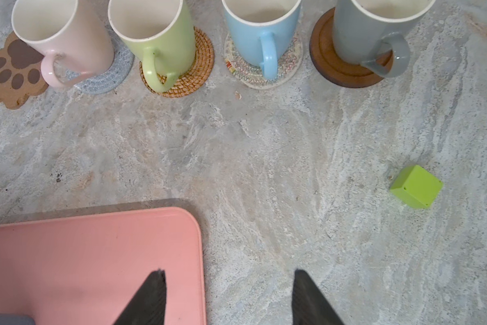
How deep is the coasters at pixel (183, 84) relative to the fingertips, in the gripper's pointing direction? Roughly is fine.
roughly 0.30 m

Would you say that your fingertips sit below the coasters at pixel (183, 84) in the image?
yes

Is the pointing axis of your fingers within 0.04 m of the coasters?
no

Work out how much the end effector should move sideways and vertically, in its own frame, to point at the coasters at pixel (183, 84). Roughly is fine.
left 0.06 m / down 0.03 m

